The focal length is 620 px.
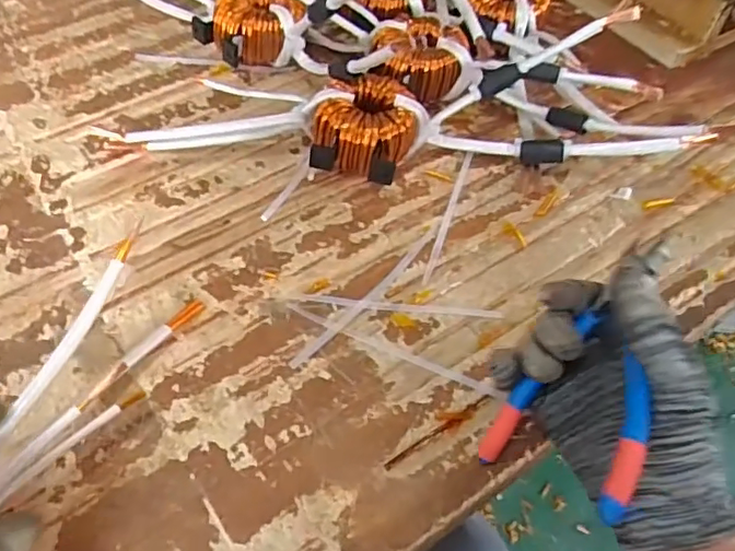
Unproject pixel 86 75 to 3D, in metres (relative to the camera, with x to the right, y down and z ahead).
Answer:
(-0.251, -0.179, 0.535)

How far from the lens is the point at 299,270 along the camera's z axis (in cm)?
42.8

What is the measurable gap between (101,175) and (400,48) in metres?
0.263

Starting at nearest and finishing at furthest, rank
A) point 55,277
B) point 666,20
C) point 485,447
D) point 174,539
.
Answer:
1. point 174,539
2. point 485,447
3. point 55,277
4. point 666,20

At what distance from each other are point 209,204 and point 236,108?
10.9cm

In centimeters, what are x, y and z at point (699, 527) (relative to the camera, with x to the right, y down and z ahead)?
(14.7, 11.2, 28.5)

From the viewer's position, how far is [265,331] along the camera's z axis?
0.397 m

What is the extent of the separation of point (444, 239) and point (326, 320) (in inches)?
4.32

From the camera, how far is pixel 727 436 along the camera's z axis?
1139mm

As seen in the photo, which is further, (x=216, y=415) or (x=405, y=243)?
(x=405, y=243)

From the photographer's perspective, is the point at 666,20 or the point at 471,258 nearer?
the point at 471,258

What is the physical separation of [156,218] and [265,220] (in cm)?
8.1

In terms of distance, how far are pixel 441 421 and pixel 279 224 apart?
0.184m

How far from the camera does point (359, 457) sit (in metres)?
0.351

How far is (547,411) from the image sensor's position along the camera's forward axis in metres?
0.348

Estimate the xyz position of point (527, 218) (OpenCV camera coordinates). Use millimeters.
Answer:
(120, -43, 472)

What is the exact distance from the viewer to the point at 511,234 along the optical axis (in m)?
0.461

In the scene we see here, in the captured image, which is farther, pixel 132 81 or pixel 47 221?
pixel 132 81

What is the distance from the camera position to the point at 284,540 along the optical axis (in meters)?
0.321

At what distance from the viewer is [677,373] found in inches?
11.27

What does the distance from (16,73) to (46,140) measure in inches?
3.77

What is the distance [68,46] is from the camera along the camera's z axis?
1.829 ft

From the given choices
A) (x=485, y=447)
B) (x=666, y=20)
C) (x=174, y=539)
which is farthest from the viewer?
(x=666, y=20)
